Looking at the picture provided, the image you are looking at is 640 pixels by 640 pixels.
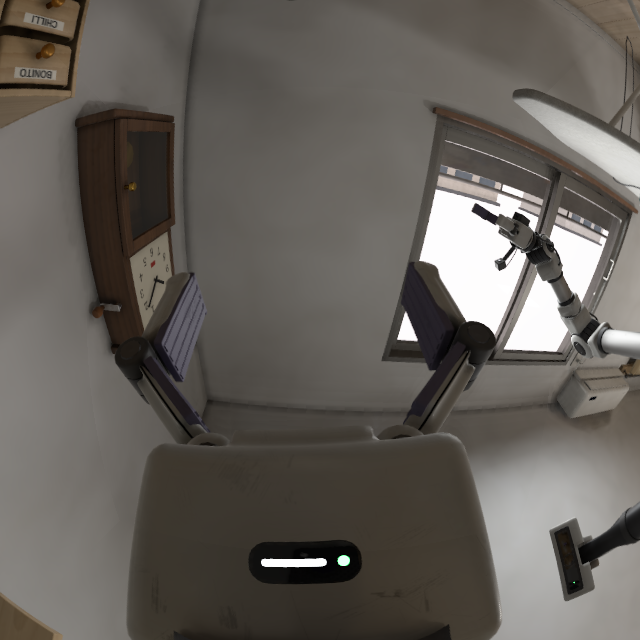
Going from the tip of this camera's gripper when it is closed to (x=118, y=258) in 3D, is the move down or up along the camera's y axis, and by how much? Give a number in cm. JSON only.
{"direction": "up", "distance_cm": 11.2}

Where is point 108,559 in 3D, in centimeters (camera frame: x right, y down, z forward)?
(-56.6, 64.0, 46.0)

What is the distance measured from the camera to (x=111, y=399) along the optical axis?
0.622m

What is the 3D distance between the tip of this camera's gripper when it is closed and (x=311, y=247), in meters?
1.010

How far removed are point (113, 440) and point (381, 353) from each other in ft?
3.824

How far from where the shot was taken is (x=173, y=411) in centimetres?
7.5

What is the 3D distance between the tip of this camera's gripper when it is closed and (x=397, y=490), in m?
0.102

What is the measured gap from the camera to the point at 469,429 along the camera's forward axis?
60.70 inches

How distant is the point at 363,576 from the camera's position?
0.118 feet

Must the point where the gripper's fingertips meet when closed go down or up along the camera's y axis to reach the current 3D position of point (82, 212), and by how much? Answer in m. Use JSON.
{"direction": "up", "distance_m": 0.208}

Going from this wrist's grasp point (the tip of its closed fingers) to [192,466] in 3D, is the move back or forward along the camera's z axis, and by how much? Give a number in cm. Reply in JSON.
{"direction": "back", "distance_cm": 8.5}

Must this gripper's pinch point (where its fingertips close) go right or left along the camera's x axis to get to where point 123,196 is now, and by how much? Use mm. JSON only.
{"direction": "left", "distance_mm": 370}

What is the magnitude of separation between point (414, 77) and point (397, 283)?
82.5 centimetres

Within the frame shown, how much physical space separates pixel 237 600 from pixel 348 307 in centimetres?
123.6

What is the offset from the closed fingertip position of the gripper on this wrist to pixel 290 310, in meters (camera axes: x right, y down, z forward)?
(-0.117, -0.024, 1.123)

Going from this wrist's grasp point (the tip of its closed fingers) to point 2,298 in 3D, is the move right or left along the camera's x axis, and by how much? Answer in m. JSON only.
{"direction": "left", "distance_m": 0.489}

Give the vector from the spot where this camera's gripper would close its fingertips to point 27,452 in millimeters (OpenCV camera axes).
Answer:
(-513, 252, 169)

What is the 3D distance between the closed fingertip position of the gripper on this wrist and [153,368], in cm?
7.5

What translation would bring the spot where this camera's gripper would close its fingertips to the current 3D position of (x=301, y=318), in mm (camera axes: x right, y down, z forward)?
(-72, 9, 1146)

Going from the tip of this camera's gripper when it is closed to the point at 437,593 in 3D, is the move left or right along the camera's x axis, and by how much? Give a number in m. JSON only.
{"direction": "right", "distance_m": 0.028}
